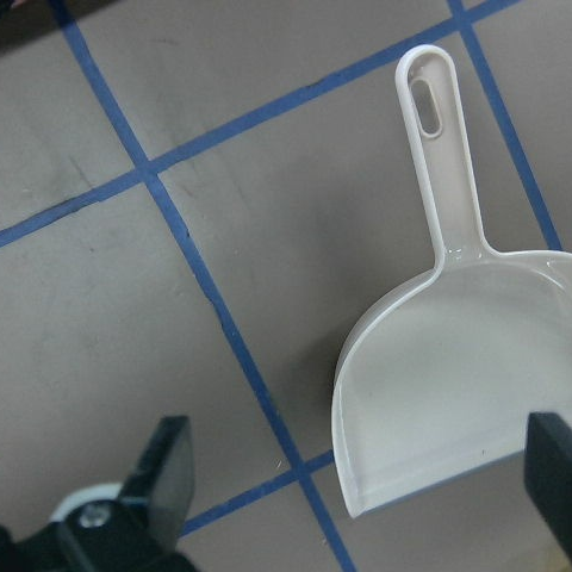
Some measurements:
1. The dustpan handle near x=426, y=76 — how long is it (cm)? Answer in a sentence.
Measured along its longest side, the dustpan handle near x=426, y=76 is about 14.1 cm.
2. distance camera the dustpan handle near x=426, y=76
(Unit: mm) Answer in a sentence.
The camera sees the dustpan handle near x=426, y=76 at a depth of 356 mm.
